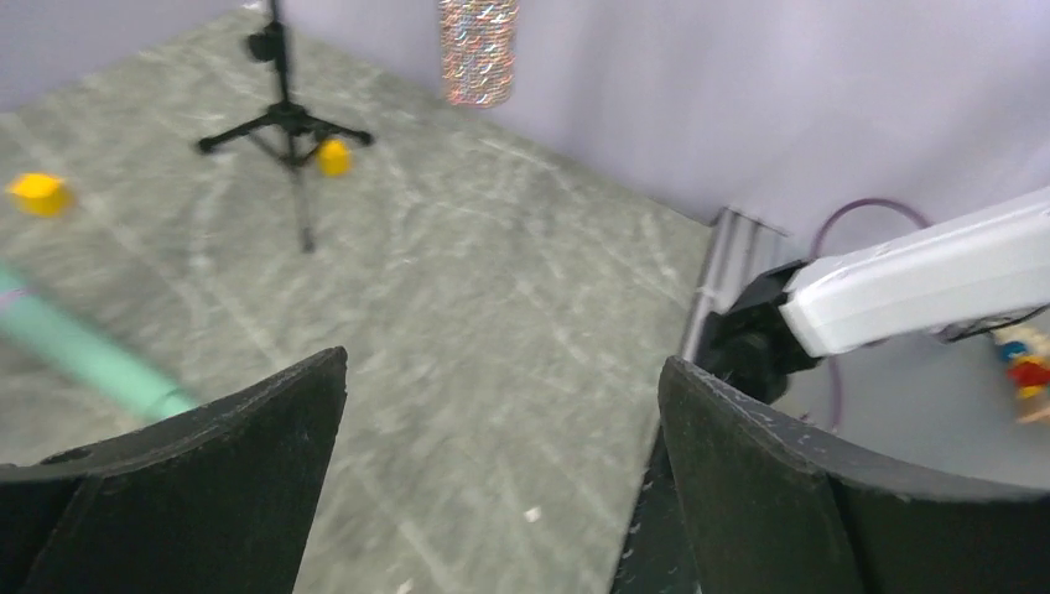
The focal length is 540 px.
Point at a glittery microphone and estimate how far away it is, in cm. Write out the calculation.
Location: (468, 68)
Opposite edges: (442, 53), (513, 53)
Span in pixels = 513 - 442 = 71 px
Real span ~ 3.6 cm
Depth = focal length * real span / span in pixels = 540 * 3.6 / 71 = 27.4 cm
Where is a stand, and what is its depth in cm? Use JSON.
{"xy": [286, 114], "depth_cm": 48.9}
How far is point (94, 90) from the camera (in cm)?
56.9
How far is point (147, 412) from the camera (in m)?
0.370
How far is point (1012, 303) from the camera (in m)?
0.299
